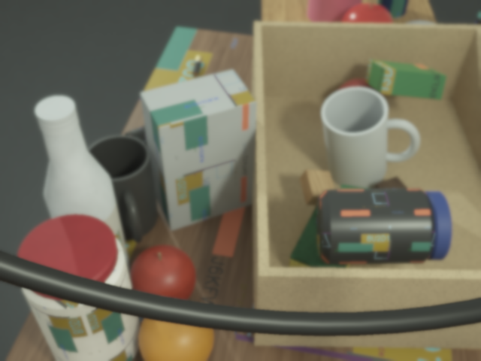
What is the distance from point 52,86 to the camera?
1.890 m

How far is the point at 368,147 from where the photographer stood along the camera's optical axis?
24.74 inches

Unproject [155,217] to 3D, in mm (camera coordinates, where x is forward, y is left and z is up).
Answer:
(653, 99, -43)

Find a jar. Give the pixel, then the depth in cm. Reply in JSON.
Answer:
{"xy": [382, 226], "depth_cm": 50.0}

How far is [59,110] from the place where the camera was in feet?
1.451

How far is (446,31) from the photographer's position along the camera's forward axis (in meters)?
0.742

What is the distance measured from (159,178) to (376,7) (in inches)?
18.31

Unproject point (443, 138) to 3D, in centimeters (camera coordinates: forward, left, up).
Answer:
(76.5, -27.6, 5.8)

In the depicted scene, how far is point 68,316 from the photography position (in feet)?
1.447

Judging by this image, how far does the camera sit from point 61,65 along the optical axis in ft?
6.488

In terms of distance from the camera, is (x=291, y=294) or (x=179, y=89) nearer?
(x=291, y=294)

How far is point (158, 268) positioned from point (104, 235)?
0.332ft

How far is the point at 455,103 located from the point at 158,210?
1.481 feet

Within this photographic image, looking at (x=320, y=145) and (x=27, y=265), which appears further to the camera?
(x=320, y=145)

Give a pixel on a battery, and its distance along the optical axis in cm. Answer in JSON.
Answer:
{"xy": [197, 66], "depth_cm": 86.4}

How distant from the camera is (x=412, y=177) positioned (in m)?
0.712

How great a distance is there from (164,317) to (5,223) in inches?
54.43

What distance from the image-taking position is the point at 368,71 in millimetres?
729

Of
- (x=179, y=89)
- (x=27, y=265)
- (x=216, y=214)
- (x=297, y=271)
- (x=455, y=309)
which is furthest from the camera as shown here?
(x=216, y=214)
